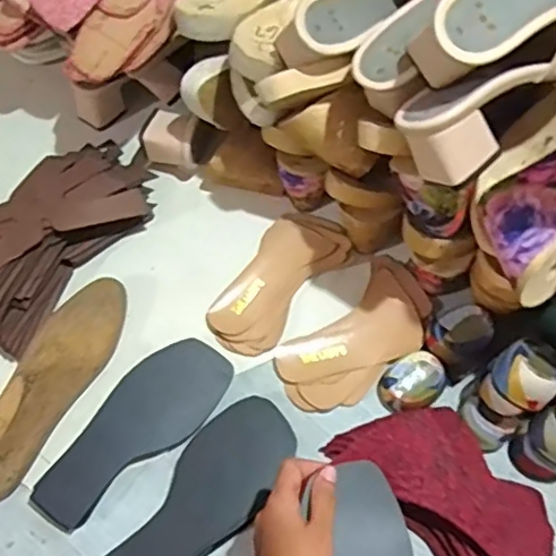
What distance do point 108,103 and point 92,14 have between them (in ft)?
0.468

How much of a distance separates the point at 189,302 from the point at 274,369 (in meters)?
0.116

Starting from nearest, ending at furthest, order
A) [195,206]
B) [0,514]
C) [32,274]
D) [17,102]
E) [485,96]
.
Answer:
1. [485,96]
2. [0,514]
3. [32,274]
4. [195,206]
5. [17,102]

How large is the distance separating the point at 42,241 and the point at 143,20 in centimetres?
24.2

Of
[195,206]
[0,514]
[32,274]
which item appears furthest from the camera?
[195,206]

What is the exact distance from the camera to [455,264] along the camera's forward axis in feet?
2.094

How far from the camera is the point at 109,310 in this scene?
656 millimetres

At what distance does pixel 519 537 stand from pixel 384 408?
0.523ft

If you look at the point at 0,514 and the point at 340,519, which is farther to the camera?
the point at 0,514

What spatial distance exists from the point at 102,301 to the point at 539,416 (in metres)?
0.422

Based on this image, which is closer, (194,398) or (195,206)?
(194,398)

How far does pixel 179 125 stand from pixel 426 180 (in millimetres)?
319

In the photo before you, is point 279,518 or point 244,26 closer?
point 279,518

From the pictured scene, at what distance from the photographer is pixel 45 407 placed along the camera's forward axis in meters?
0.590

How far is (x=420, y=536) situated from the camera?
604 mm

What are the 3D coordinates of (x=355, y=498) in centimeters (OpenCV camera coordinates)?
(5.8, 16.8, 51.3)

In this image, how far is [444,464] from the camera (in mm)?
594

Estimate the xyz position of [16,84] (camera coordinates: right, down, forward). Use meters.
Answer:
(-0.352, -0.261, 0.855)

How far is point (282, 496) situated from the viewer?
1.623 feet

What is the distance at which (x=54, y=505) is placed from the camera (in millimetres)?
591

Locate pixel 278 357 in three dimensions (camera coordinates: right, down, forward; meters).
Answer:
(-0.001, 0.080, 0.675)

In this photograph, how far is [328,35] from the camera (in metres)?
0.539

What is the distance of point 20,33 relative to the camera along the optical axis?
68.3 centimetres
